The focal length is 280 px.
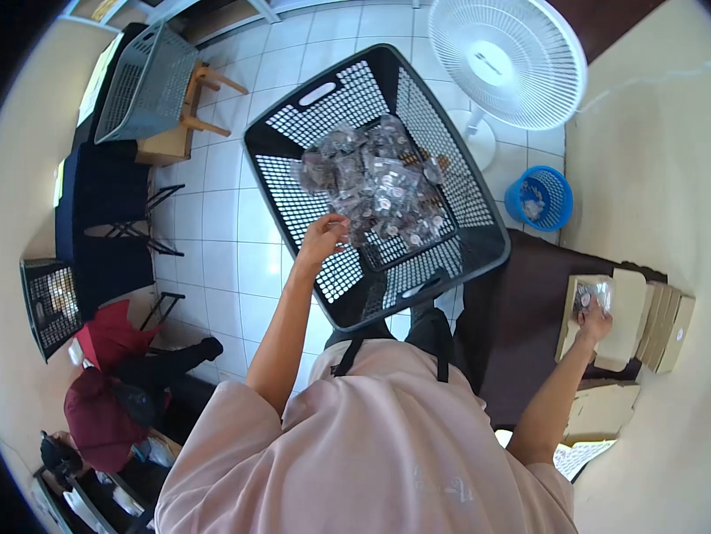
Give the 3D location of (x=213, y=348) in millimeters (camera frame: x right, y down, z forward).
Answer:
(-1026, 563, 1707)

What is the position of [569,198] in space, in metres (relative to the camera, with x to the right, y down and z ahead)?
(0.859, -0.296, 0.839)

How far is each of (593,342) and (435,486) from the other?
0.427 metres

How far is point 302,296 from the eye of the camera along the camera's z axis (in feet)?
1.413

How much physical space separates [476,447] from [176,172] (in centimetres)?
220.0

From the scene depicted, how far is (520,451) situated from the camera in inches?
11.56

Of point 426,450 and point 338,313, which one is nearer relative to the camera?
point 426,450

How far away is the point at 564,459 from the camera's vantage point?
1.562 feet

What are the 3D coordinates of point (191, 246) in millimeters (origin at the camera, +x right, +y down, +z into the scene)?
(-1140, -153, 1647)

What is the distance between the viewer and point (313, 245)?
0.452 m

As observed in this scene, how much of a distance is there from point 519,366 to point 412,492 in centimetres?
49.7

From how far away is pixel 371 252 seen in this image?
0.873 m

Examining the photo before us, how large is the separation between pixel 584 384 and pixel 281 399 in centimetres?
69.3

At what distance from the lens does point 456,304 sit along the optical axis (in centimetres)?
127.8

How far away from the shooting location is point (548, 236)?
1102 mm

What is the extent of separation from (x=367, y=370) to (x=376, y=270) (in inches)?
17.46

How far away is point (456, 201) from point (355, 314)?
413mm

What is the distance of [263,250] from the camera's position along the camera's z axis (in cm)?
158.7

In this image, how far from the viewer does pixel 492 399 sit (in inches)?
20.85
